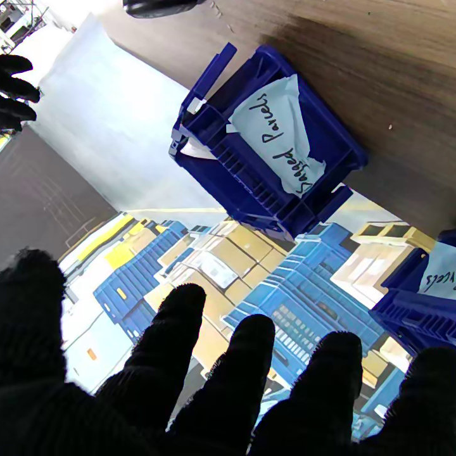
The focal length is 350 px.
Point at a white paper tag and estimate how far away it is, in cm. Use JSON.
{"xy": [266, 122], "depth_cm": 39.2}
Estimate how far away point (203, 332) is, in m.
0.566
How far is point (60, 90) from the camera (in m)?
0.963
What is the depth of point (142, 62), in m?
0.919
